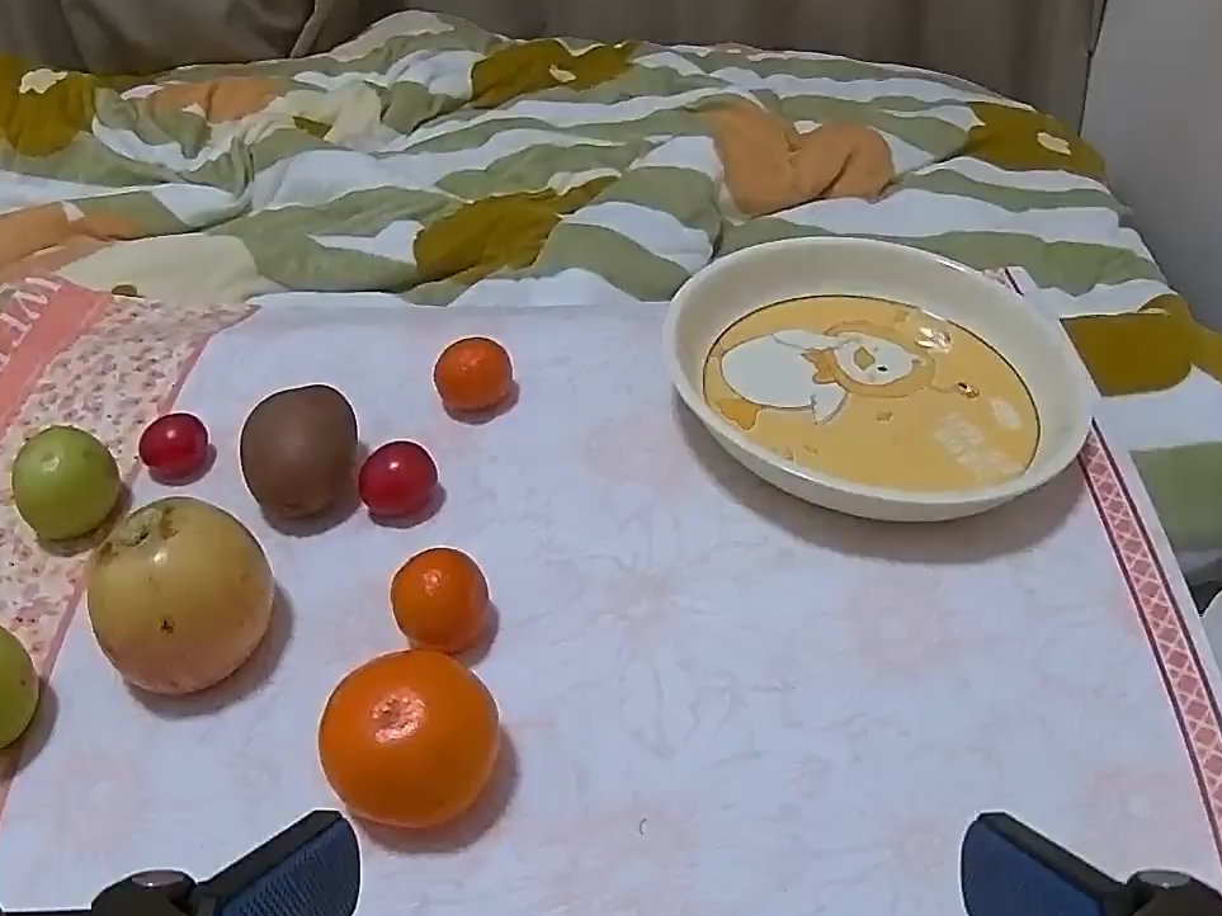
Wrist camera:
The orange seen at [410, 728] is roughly 58 millimetres across.
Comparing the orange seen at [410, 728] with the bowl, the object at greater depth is the bowl.
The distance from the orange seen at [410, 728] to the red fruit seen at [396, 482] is 135 millimetres.
